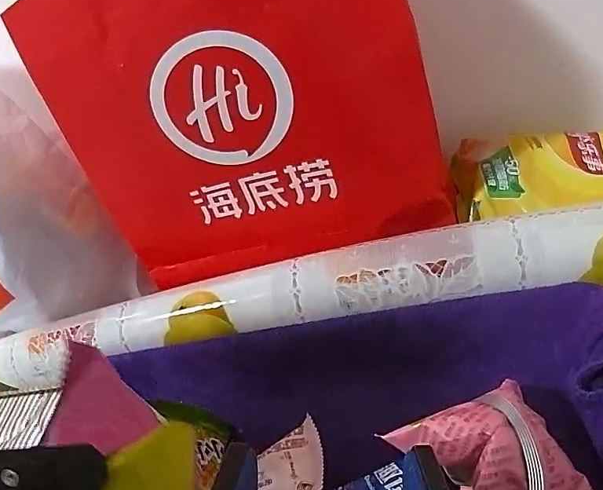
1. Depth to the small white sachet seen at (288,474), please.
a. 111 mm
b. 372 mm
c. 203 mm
c
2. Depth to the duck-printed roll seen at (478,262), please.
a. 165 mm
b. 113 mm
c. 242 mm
c
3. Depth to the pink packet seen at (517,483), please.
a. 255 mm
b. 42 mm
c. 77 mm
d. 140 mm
d
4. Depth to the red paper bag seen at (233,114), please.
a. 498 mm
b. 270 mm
b
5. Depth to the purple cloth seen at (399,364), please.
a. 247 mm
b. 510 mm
a
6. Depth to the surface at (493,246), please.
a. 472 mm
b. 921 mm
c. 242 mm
c
